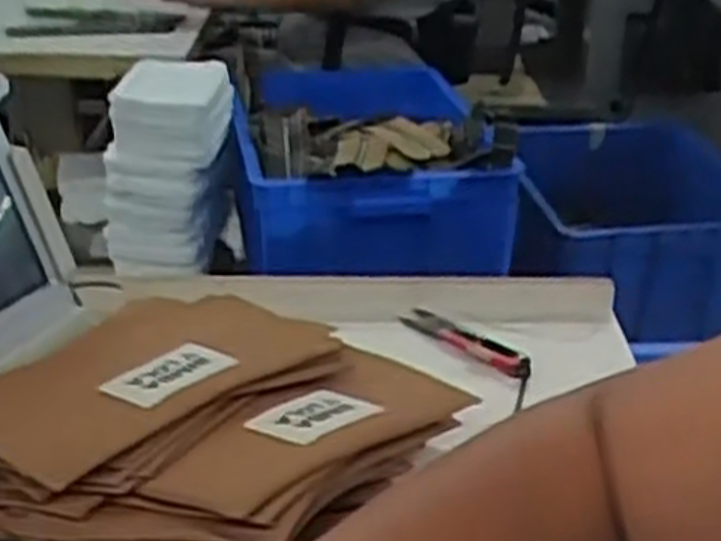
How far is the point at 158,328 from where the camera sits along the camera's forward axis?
0.608 m

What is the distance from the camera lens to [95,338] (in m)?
0.601

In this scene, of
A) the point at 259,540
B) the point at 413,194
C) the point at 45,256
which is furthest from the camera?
the point at 413,194

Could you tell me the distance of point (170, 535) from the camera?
45.3 centimetres

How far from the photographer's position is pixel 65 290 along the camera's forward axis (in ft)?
2.046

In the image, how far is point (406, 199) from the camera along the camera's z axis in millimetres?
1403

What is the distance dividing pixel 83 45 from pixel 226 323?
1.240 meters

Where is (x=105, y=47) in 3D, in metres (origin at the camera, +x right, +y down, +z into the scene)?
(-0.396, -0.346, 1.741)

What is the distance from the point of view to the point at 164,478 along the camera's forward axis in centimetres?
47.8

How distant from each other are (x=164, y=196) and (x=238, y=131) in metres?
0.195

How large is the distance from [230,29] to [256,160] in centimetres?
103.0

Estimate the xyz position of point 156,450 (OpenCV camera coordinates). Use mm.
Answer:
(-91, 80, 490)

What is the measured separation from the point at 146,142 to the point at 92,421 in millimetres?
998

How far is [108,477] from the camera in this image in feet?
1.585

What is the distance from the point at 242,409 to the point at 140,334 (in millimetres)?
107

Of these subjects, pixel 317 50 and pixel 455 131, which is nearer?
pixel 455 131

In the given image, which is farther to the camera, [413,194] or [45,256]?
[413,194]

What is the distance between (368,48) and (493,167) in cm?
60.9

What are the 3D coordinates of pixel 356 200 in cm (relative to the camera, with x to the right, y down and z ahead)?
(-0.5, -8.7, 138.8)

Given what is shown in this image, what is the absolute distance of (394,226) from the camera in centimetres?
142.5

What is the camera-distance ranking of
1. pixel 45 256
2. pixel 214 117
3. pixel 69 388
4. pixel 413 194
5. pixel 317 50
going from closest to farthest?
pixel 69 388 → pixel 45 256 → pixel 413 194 → pixel 214 117 → pixel 317 50

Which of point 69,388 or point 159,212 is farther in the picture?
point 159,212

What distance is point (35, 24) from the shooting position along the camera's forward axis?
6.634ft
